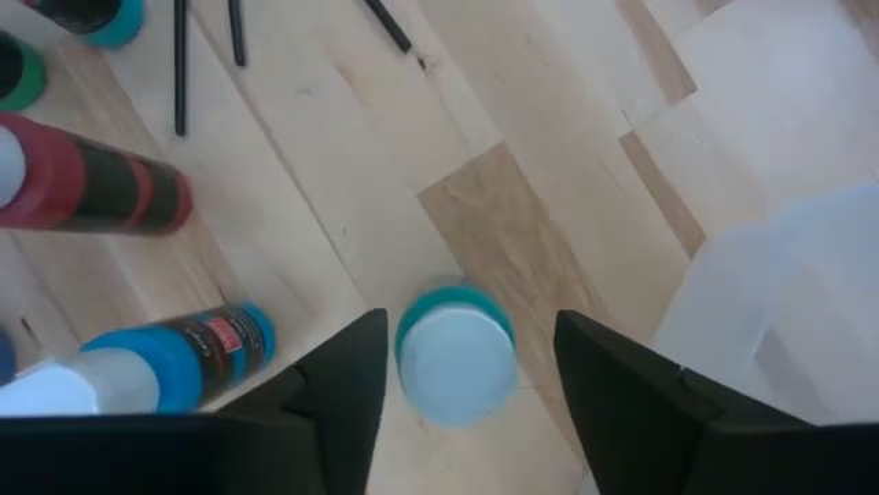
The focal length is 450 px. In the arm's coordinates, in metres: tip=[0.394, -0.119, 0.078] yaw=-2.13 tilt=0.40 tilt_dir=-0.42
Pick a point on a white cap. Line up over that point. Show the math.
White cap: at (456, 360)
Going straight down, the gripper lands at: (483, 329)
Error right in the image: about -0.006 m
Error up in the image: about -0.005 m
Image right, in the arm's axes = (cos(yaw), sin(yaw)) = (cos(-2.13), sin(-2.13)) = (-0.531, -0.848)
Image up, in the arm's axes = (-sin(yaw), cos(yaw)) = (0.848, -0.531)
Move = error right * image right + error up * image up = -0.006 * (-0.531, -0.848) + (-0.005) * (0.848, -0.531) = (-0.001, 0.008) m
New position = tip + move = (0.394, -0.119) + (-0.001, 0.008) = (0.393, -0.111) m
Length of the move = sqrt((-0.001)^2 + 0.008^2) = 0.008 m
Already lined up (within 0.02 m)? 0.008 < 0.02, so yes
